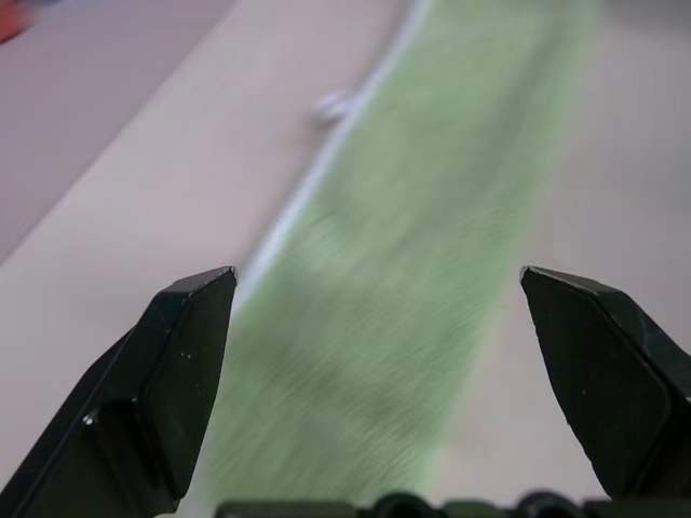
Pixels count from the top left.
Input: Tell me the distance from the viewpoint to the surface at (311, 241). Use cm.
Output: 21.4 cm
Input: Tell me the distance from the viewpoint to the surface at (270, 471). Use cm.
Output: 16.7 cm
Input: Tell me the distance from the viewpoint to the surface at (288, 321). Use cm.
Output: 19.4 cm
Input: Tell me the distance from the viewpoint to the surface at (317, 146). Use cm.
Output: 24.5 cm
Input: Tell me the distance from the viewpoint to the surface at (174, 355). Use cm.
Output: 6.8 cm
